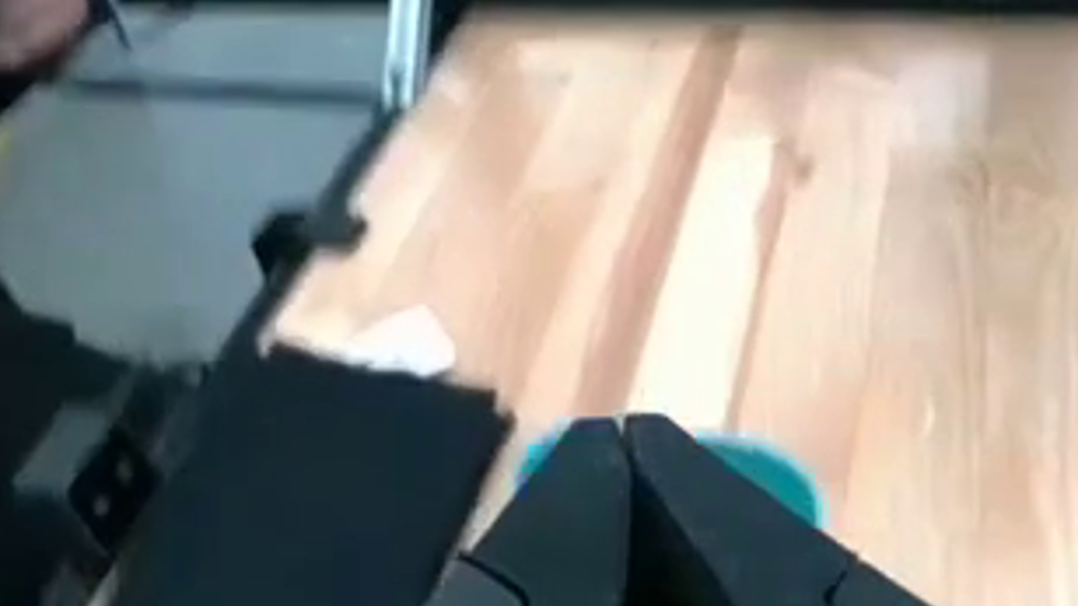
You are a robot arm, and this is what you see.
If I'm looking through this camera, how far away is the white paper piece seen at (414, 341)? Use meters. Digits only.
0.52
